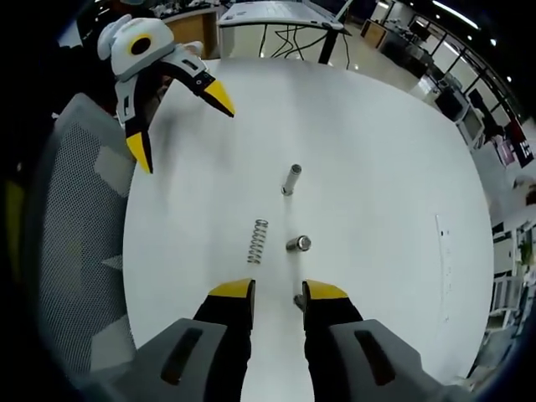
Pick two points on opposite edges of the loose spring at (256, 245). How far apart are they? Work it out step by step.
True size ≈ 5.6 cm
Edges: (253, 263), (261, 219)
Apparent size = √((261 - 253)² + (263 - 219)²) = 45 px
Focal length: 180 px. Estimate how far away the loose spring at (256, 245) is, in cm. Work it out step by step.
Depth = focal length × true size / apparent size = 180 × 5.6 / 45 = 22.4 cm
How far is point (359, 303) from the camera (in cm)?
19.7
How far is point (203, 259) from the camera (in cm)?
19.8
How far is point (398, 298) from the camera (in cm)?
20.2
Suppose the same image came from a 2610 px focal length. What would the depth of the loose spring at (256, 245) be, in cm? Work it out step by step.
Depth = focal length × true size / apparent size = 2610 × 5.6 / 45 = 324.8 cm
